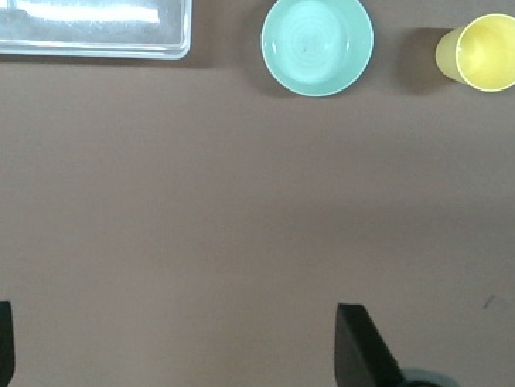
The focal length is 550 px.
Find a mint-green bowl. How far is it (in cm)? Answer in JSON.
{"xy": [319, 40], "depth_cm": 63.2}
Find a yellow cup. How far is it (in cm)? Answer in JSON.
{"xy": [491, 51], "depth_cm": 59.2}
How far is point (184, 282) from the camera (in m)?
0.67
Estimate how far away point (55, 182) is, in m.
0.66
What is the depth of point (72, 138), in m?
0.66
